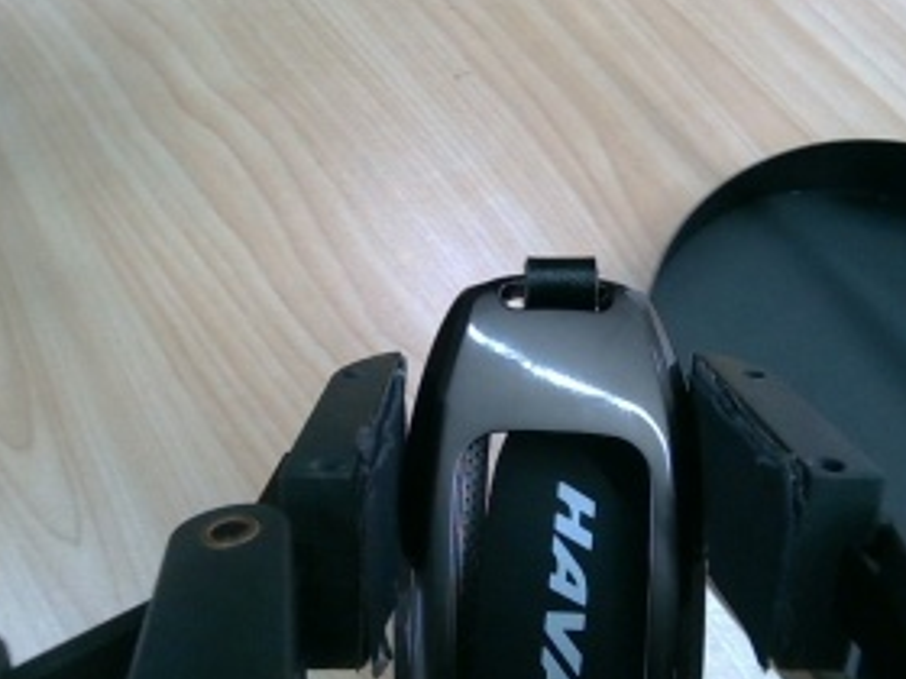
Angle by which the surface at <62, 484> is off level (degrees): 0 deg
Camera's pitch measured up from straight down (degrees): 21 deg
